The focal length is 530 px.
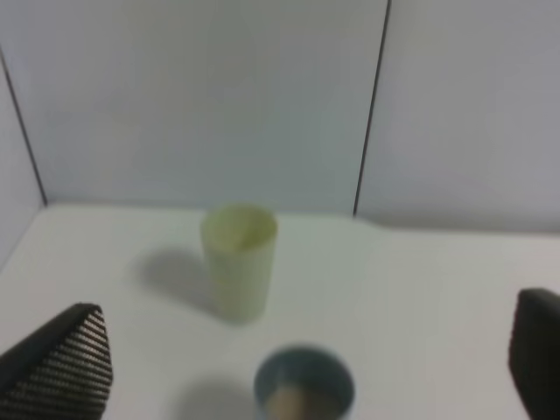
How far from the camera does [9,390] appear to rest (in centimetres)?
8.6

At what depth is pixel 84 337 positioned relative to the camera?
0.111 meters

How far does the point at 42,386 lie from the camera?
0.316 ft

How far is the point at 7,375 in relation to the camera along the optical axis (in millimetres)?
88

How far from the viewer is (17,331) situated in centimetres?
52.5

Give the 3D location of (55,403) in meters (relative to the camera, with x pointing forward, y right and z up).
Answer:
(0.101, -0.043, -0.036)

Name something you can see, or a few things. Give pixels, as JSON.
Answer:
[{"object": "teal cup", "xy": [304, 391]}, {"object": "yellow-green cup", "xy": [239, 261]}]

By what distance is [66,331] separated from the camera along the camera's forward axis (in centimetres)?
10.5

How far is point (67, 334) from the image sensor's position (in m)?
0.105

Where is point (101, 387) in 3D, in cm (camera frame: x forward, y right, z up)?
(12.0, -4.1, -3.9)

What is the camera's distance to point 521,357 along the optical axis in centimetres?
12.6
